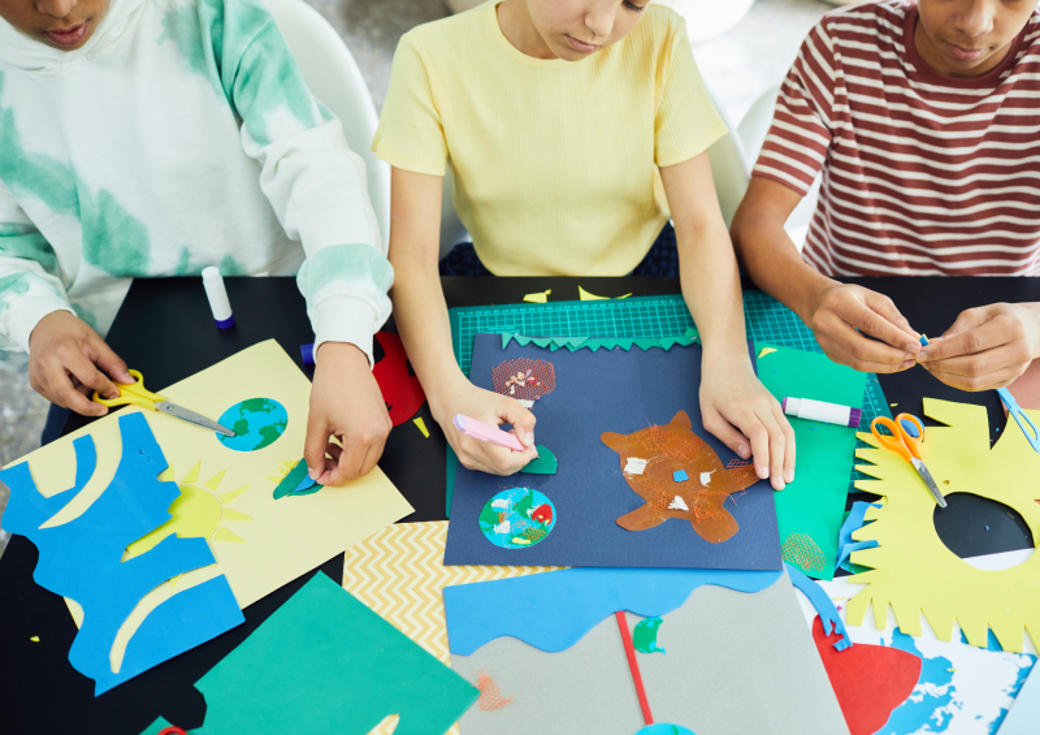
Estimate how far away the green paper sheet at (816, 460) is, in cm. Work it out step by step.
Endpoints: (819, 353), (786, 562)
Actual span ≈ 22.4 cm
Span in the image = √((819 - 786)² + (562 - 353)²) = 212 px
Focal length ≈ 690 px
Depth = focal length × actual span / span in the image = 690 × 22.4 / 212 = 72.9 cm
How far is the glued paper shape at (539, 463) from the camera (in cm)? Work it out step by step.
Endpoints: (520, 469), (556, 469)
Actual span ≈ 3.8 cm
Span in the image = 556 - 520 = 36 px
Depth = focal length × actual span / span in the image = 690 × 3.8 / 36 = 72.8 cm
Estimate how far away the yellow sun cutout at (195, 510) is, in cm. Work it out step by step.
Endpoints: (123, 559), (244, 540)
Actual span ≈ 12.4 cm
Span in the image = √((244 - 123)² + (559 - 540)²) = 122 px
Depth = focal length × actual span / span in the image = 690 × 12.4 / 122 = 70.1 cm
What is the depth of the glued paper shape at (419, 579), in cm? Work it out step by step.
Endpoints: (342, 584), (555, 566)
Actual span ≈ 20.1 cm
Span in the image = √((555 - 342)² + (584 - 566)²) = 214 px
Depth = focal length × actual span / span in the image = 690 × 20.1 / 214 = 64.8 cm
